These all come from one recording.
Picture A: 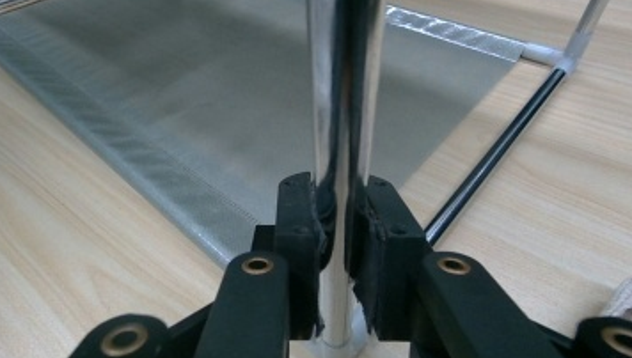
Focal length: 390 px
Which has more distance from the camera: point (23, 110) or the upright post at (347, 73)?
Point (23, 110).
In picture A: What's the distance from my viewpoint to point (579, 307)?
About 162 millimetres.
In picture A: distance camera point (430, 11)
About 353 millimetres.
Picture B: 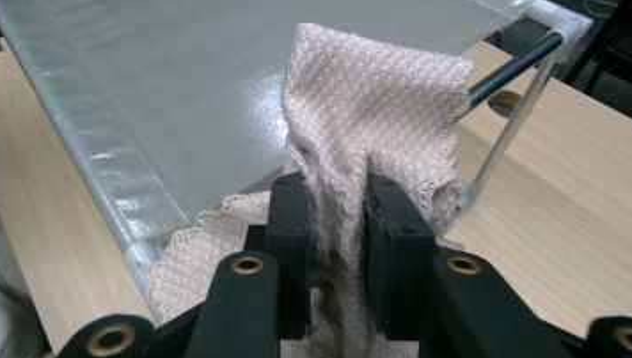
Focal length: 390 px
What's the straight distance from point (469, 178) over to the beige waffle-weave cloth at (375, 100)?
About 326 millimetres.
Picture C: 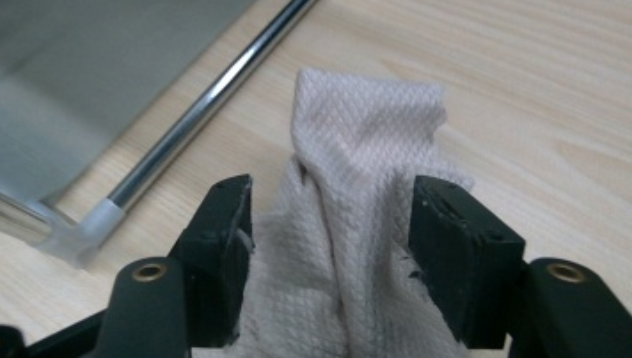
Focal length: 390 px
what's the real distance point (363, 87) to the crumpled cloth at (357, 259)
About 57 millimetres.
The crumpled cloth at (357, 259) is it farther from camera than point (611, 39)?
No.
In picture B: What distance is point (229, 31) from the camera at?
About 225 millimetres.
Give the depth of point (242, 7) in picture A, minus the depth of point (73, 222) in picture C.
211 millimetres.
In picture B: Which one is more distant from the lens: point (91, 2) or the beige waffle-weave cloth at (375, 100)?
Point (91, 2).
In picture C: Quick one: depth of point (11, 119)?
About 180 millimetres.
